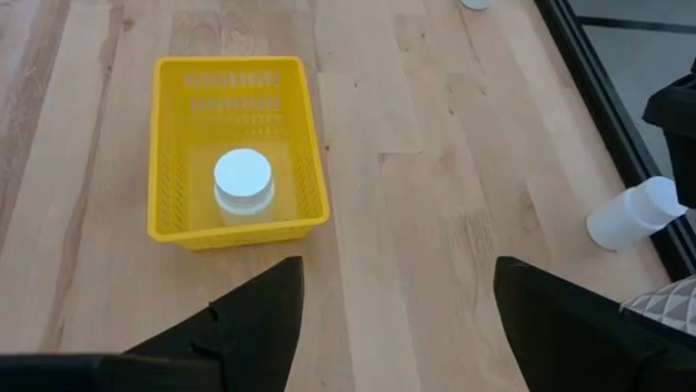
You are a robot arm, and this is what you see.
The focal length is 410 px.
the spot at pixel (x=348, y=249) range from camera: 13 in.
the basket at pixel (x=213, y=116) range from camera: 14 in.
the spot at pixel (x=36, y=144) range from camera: 13 in.
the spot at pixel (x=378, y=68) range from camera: 17 in.
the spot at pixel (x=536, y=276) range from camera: 3 in.
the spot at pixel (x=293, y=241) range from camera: 13 in.
